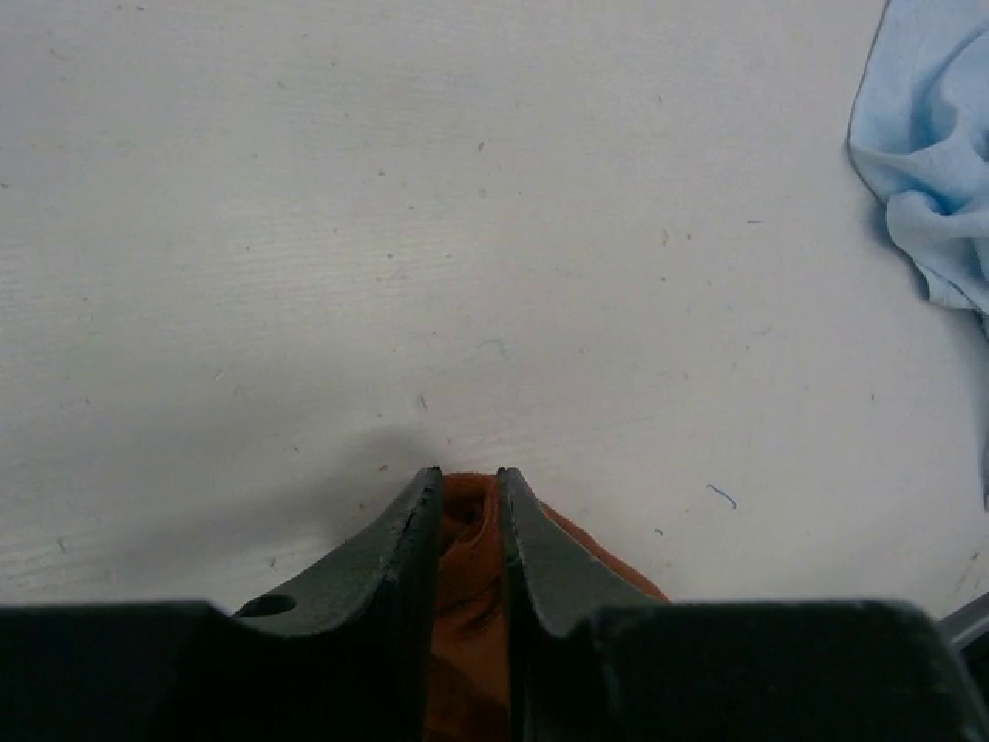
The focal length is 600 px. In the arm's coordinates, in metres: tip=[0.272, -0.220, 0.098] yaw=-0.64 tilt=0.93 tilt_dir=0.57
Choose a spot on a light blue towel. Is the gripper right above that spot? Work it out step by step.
Light blue towel: pixel (901, 166)
Where the gripper would land: (378, 441)
Error right in the image ≈ 0.289 m
Error up in the image ≈ 0.144 m
Image right, in the arm's axes = (cos(yaw), sin(yaw)) = (cos(-0.64), sin(-0.64)) = (0.802, -0.597)
Image up, in the arm's axes = (-sin(yaw), cos(yaw)) = (0.597, 0.802)
Move = error right * image right + error up * image up = 0.289 * (0.802, -0.597) + 0.144 * (0.597, 0.802) = (0.318, -0.057) m
Goal = tip + move = (0.272, -0.220) + (0.318, -0.057) = (0.590, -0.277) m
Length of the move = sqrt(0.318^2 + (-0.057)^2) = 0.323 m
Lined up (within 0.02 m)? 0.323 >= 0.02, so no
